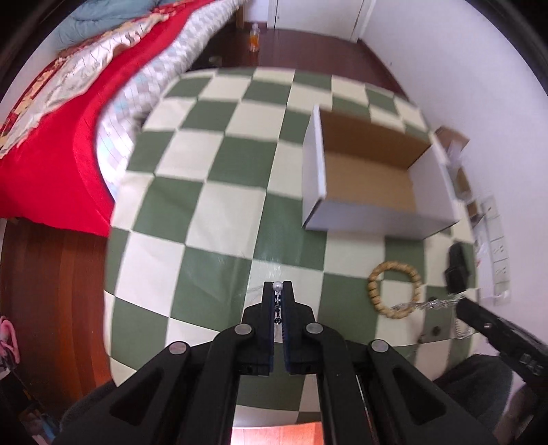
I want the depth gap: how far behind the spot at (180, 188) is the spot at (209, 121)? About 1.4 inches.
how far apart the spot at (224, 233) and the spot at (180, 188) About 3.1 inches.
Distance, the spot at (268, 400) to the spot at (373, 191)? About 10.9 inches.
